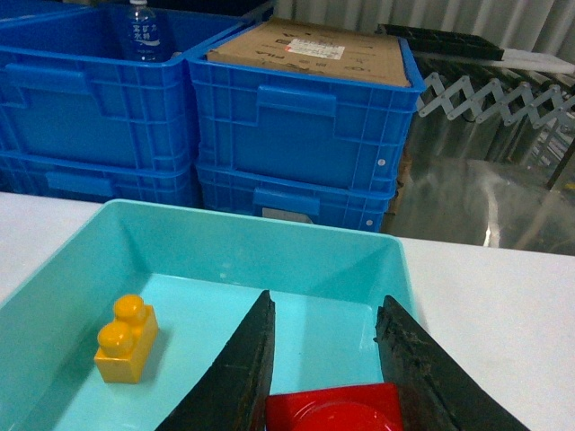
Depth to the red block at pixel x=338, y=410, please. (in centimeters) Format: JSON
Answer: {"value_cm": 7.2}
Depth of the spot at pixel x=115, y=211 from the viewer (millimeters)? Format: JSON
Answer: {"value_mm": 388}
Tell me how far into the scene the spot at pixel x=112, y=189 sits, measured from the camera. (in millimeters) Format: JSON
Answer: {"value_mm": 556}
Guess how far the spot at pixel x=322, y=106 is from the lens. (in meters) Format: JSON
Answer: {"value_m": 0.467}
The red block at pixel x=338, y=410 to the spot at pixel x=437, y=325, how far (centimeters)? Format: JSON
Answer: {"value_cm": 38.4}
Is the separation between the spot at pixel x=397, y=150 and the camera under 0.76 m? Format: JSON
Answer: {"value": true}
